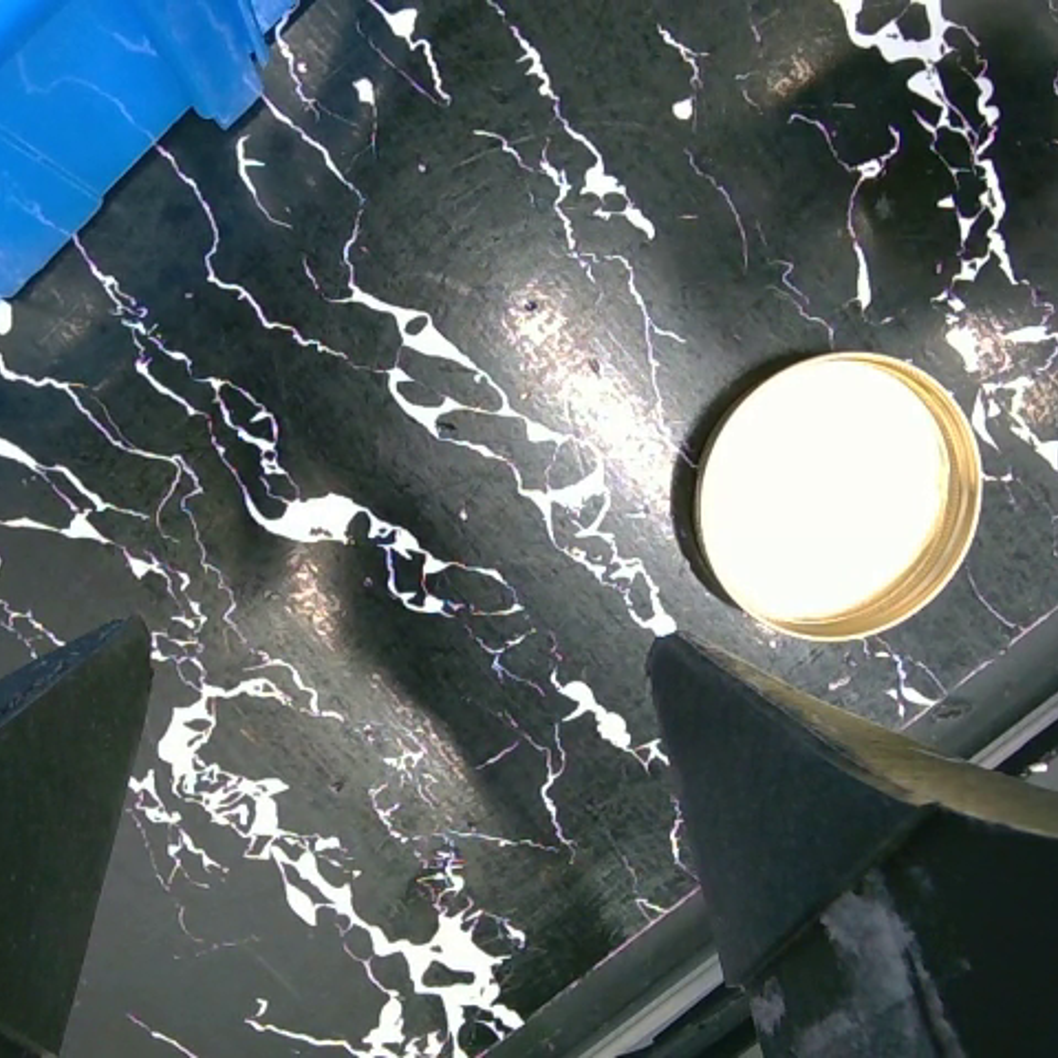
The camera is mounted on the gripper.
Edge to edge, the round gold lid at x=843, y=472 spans 8.6 cm.
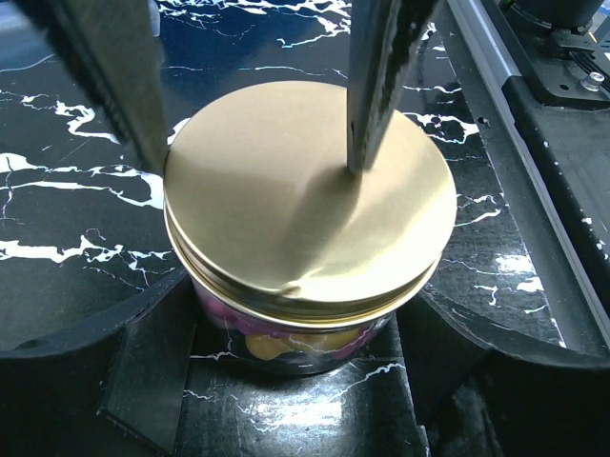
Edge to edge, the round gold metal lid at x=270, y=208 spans 7.8 cm.
